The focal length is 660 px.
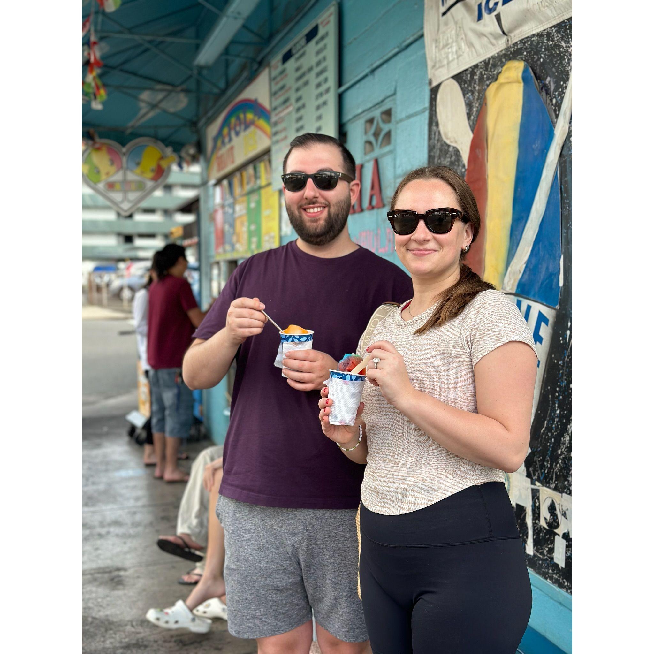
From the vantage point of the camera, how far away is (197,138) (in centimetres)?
936

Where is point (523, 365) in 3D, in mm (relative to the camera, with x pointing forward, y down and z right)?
(1380, 79, 408)

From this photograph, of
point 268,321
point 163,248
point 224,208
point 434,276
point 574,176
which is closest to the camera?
point 574,176

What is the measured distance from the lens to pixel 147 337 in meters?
6.84

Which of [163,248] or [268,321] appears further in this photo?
[163,248]

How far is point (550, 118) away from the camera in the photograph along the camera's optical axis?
230 cm

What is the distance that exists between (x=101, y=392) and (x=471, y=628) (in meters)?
11.4

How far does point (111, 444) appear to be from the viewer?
8031 mm

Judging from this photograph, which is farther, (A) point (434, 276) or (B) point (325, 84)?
(B) point (325, 84)

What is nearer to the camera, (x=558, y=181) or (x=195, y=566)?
(x=558, y=181)

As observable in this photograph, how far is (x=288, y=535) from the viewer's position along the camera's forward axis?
6.64 feet

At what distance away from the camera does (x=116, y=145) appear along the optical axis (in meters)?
8.95

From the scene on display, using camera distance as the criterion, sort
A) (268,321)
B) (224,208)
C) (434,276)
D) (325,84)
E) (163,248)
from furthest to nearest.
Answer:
(224,208) → (163,248) → (325,84) → (268,321) → (434,276)

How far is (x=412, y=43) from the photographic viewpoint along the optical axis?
133 inches

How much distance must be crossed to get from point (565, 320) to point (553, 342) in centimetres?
9

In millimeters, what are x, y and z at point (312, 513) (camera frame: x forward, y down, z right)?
(2008, 562, -44)

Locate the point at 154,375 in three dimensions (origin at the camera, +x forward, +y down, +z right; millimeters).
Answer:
(6445, 473, -1678)

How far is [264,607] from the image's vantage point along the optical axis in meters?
2.05

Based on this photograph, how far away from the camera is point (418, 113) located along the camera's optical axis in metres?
3.35

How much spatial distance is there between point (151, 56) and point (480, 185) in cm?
584

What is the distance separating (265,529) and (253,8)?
3789 mm

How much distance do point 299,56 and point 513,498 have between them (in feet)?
12.2

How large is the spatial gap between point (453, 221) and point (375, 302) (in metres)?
0.55
